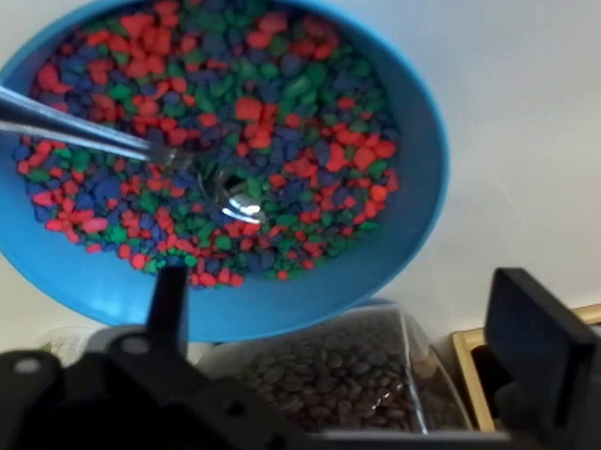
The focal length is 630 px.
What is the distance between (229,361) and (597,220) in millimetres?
217

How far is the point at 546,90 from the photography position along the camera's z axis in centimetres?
29.4

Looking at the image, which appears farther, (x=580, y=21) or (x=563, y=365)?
(x=580, y=21)

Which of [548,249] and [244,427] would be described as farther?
[548,249]

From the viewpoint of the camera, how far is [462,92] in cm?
29.0

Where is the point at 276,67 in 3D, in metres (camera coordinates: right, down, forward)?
(-0.009, -0.054, 0.217)

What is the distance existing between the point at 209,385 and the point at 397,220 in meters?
0.170

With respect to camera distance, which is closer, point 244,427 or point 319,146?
point 244,427

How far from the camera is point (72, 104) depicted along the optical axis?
0.733ft

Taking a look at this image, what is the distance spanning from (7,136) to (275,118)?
9.8cm

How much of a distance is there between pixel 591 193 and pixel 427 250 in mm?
86

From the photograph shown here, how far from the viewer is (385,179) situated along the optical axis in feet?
0.825

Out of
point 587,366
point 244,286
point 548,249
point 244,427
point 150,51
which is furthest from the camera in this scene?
point 548,249

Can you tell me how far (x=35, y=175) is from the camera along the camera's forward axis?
237 millimetres

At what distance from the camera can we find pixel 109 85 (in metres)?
0.222

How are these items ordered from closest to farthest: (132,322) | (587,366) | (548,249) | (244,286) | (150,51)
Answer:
(587,366) → (150,51) → (132,322) → (244,286) → (548,249)

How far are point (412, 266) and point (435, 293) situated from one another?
0.034 metres

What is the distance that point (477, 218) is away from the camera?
352 millimetres

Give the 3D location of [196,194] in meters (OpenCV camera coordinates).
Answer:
(-0.045, -0.013, 0.265)

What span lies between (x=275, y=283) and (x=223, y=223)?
39mm

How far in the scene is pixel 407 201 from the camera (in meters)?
0.251

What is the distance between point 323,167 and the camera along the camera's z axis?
249 millimetres

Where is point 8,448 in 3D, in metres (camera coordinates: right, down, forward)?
(-0.042, 0.032, 0.085)
